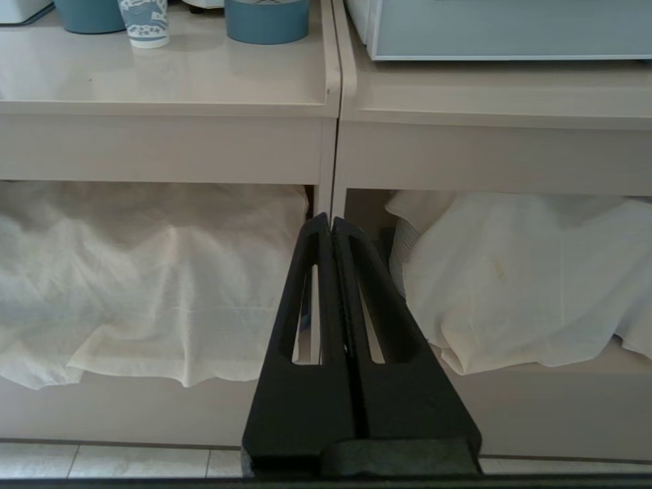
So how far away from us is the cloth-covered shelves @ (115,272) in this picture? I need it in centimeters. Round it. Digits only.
73
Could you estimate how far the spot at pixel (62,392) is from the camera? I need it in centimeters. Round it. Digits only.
85
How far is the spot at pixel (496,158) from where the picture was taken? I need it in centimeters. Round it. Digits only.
51
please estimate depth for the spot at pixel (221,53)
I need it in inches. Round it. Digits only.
22
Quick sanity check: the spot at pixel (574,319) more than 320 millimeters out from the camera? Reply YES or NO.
YES
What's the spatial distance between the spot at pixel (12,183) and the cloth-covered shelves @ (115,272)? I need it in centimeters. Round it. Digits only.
28
